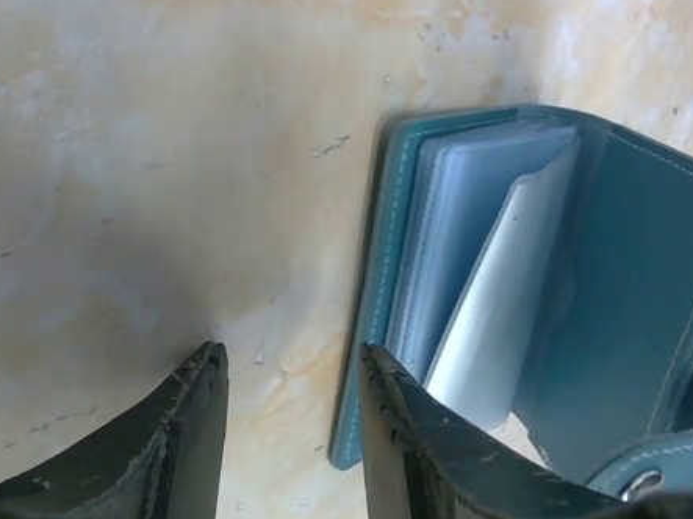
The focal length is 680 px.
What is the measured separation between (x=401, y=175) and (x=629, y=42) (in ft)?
0.416

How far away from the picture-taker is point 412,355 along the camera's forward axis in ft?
0.591

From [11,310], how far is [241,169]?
0.171ft

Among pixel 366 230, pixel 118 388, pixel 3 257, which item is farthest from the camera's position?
pixel 366 230

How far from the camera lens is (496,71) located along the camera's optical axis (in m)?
0.190

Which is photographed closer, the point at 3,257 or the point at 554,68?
the point at 3,257

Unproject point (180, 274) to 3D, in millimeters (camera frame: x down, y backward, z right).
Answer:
(3, -135, -34)

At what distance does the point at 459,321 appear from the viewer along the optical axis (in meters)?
0.183

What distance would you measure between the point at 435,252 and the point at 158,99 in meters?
0.080

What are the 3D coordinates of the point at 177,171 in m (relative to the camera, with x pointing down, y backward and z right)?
(-0.017, -0.127, -0.032)

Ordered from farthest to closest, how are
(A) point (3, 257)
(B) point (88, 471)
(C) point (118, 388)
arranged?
1. (C) point (118, 388)
2. (A) point (3, 257)
3. (B) point (88, 471)

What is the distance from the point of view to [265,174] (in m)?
0.143

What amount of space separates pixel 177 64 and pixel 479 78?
0.094 meters

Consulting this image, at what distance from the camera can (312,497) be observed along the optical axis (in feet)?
0.657

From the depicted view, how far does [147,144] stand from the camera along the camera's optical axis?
12.0cm

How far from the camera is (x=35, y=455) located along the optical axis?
0.125 m

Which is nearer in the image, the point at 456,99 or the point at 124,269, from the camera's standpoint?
the point at 124,269

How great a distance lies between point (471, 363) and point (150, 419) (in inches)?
4.66

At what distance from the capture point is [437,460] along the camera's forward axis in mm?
85

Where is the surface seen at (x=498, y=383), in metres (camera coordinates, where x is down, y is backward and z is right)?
(0.038, -0.209, 0.046)

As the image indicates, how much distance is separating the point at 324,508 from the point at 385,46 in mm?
138

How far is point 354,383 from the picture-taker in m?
0.190

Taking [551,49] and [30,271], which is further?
[551,49]
